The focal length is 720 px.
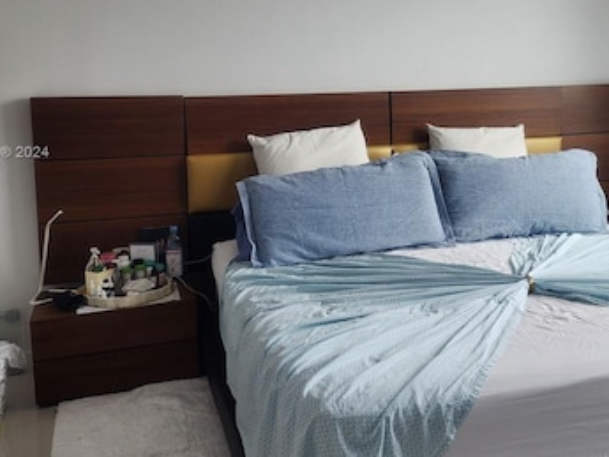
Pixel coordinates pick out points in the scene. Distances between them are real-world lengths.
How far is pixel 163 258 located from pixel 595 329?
1.89 m

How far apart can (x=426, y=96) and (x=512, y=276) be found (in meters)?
1.27

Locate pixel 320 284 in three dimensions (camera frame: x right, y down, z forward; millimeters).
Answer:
(58, 187, 2467)

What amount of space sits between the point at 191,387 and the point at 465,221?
1.28m

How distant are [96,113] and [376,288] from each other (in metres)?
1.45

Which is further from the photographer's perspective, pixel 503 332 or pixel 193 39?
pixel 193 39

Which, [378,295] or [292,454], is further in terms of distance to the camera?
[378,295]

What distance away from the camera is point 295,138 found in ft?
10.3

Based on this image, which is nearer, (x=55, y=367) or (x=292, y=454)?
(x=292, y=454)

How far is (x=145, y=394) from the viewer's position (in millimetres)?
2944

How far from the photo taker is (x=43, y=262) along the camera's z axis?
3140mm

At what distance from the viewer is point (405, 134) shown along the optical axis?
11.1 ft

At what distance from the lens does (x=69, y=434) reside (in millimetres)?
2691

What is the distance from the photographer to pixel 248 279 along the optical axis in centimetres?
260

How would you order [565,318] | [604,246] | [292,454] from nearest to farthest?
1. [292,454]
2. [565,318]
3. [604,246]

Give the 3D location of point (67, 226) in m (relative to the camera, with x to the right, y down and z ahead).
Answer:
(-0.97, -0.02, 3.13)

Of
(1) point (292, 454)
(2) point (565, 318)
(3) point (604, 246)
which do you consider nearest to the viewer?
(1) point (292, 454)

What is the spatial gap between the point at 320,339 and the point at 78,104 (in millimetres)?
1647

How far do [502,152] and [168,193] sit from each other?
5.01ft

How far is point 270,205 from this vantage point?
2.79m

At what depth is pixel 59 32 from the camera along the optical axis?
3023 millimetres

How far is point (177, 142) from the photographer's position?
316 centimetres

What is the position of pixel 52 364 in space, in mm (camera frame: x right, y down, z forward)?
(-940, 502, 2911)
